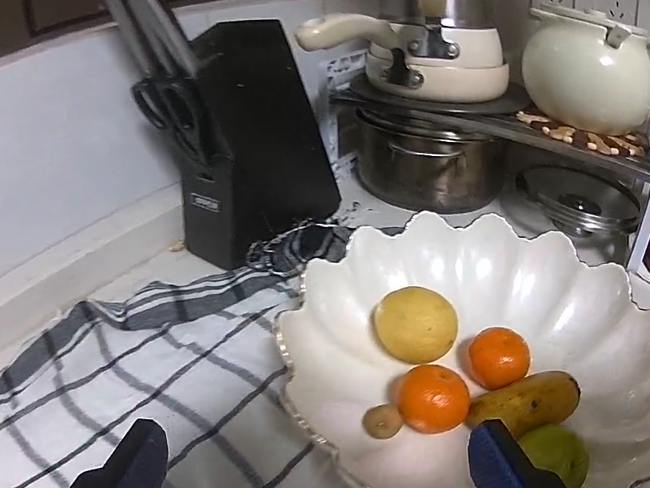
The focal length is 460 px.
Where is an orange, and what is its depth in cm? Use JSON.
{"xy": [431, 393], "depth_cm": 27.0}
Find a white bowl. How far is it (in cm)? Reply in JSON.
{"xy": [579, 319], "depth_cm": 34.0}
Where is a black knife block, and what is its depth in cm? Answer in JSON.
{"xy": [271, 180], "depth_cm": 42.9}
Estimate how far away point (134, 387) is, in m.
0.340
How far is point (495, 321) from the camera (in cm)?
37.2
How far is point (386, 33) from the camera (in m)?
0.387
